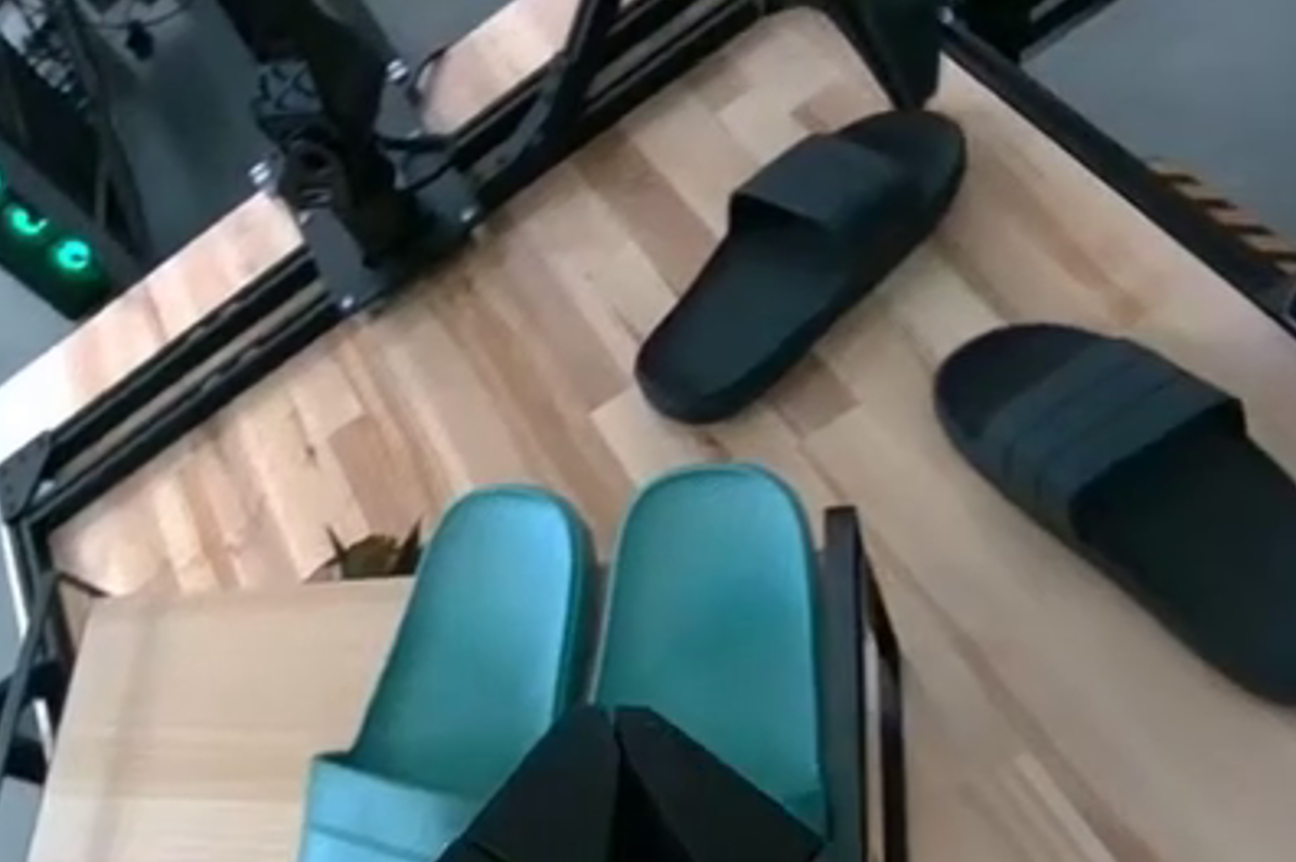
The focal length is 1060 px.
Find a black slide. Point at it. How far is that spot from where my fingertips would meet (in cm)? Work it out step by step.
Where the fingertips would meet: at (627, 762), depth ≈ 11.0 cm
Black slide: at (1105, 439), depth ≈ 48.2 cm
Forward = object depth - fingertip depth = 48.2 - 11.0 = 37.2 cm
Right of the fingertips ≈ 25.4 cm
Down from the fingertips ≈ -8.3 cm
Total distance = sqrt(forward^2 + right^2 + down^2) = sqrt(37.2^2 + 25.4^2 + (-8.3)^2) = 45.8 cm
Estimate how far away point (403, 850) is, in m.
0.381
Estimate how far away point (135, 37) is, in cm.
243.7
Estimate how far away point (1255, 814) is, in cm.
45.6
